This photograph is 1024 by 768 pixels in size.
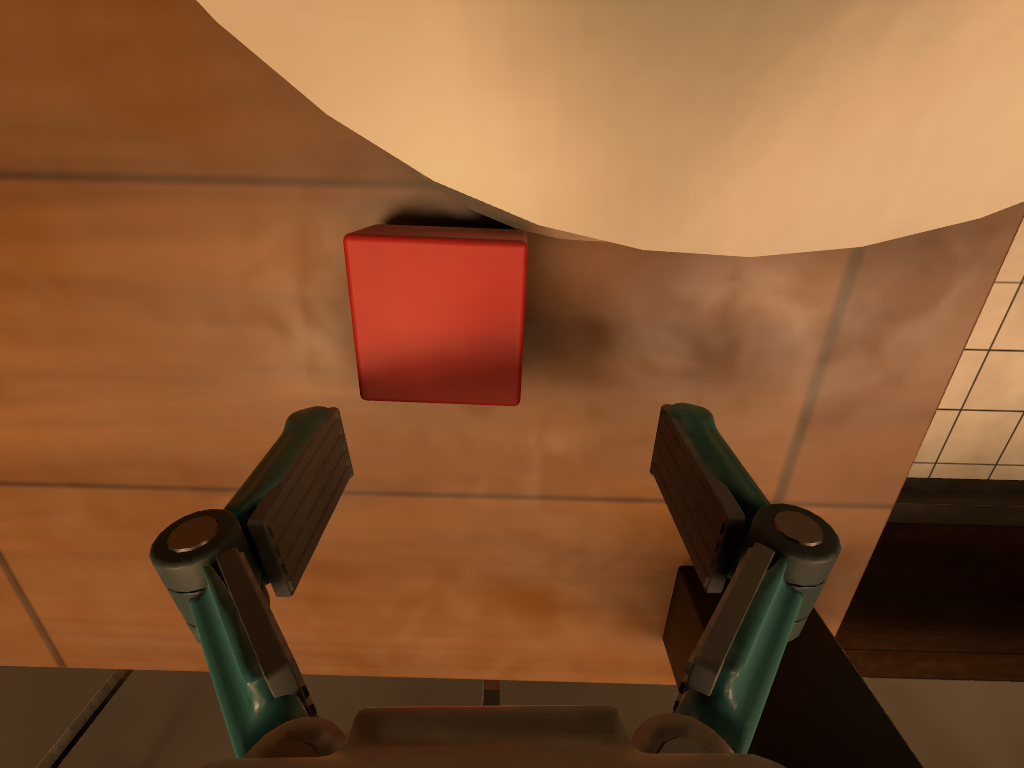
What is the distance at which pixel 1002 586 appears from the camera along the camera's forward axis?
133.9 centimetres

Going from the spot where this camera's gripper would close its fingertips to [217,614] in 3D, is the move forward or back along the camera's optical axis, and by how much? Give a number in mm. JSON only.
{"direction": "back", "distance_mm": 54}

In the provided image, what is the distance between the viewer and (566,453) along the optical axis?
184 mm

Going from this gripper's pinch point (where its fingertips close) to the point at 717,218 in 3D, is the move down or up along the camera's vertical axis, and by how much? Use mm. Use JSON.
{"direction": "up", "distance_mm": 35}

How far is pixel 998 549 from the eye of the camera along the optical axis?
1.282 m

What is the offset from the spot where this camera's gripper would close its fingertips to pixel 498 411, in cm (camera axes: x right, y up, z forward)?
(-0.2, 0.7, 4.2)

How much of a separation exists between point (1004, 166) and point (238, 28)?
75 mm

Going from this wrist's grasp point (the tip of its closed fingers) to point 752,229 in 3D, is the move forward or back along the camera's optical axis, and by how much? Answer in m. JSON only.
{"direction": "back", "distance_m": 0.087}

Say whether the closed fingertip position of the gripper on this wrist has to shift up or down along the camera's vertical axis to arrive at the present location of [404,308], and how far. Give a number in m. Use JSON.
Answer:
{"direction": "up", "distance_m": 0.039}

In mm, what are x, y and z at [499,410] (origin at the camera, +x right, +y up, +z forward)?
(-5, -10, 177)

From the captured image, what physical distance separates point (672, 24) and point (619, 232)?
0.058 ft

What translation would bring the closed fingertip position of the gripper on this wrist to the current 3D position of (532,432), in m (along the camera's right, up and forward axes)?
(0.011, -0.002, 0.045)

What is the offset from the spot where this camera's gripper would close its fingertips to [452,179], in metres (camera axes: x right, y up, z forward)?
(-0.003, 0.038, -0.088)

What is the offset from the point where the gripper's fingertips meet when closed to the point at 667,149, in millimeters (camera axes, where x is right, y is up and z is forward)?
(18, 40, -91)

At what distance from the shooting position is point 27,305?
6.40 inches

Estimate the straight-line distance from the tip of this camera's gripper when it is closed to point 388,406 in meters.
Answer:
0.061

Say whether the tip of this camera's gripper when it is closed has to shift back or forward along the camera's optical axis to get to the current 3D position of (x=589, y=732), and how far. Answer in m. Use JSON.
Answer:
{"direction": "back", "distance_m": 0.083}

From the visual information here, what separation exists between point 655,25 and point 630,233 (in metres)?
0.018

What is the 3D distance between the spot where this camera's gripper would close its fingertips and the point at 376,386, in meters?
0.042

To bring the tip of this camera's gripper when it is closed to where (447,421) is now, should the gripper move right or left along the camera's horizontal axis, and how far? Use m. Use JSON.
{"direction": "left", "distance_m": 0.022}
